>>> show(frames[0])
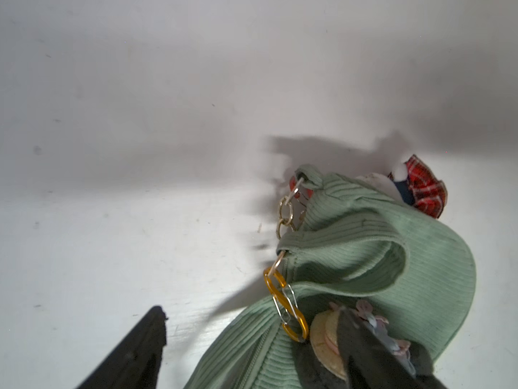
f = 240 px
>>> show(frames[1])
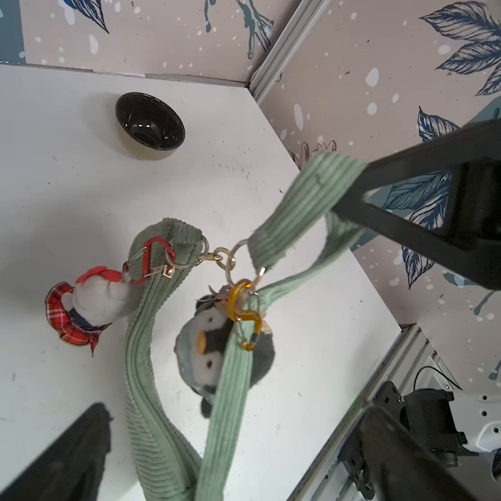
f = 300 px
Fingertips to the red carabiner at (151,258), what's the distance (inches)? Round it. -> 6 in
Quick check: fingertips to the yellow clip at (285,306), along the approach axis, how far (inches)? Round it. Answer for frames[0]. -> 2 in
